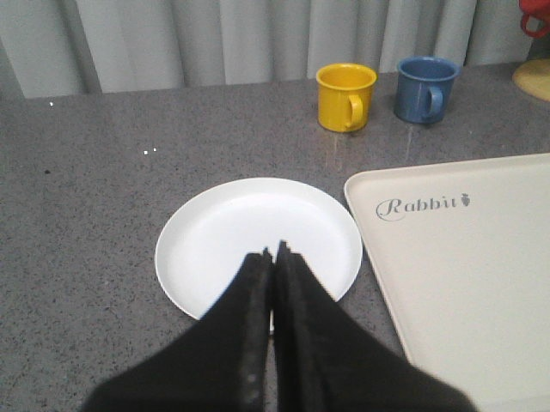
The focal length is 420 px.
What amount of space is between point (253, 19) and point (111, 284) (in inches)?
17.23

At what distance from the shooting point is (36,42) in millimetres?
616

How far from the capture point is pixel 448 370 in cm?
30.1

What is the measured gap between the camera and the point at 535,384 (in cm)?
28.9

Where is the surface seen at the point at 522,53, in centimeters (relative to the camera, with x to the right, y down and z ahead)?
(40.6, -21.9, 69.8)

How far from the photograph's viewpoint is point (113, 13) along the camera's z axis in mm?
604

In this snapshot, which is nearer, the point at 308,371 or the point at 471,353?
the point at 308,371

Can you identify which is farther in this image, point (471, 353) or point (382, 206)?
point (382, 206)

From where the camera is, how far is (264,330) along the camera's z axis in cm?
8.1

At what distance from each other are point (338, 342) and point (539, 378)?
11.65 inches

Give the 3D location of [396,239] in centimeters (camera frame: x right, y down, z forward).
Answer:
(11.5, 5.0, 40.1)

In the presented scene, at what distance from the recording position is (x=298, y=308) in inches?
3.41

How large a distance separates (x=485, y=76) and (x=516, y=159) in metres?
0.255

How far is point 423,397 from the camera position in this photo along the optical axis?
5.8cm

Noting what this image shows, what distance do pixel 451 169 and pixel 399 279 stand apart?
17.2cm

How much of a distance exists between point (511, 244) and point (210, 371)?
0.397 m

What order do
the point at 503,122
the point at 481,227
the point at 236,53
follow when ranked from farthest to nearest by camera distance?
the point at 236,53 > the point at 503,122 > the point at 481,227

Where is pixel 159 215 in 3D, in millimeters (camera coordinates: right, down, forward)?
(-123, 31, 446)

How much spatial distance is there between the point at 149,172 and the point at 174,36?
0.253 m

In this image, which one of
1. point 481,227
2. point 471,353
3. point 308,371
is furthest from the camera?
point 481,227

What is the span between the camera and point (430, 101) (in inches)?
21.01

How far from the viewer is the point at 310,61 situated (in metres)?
0.683
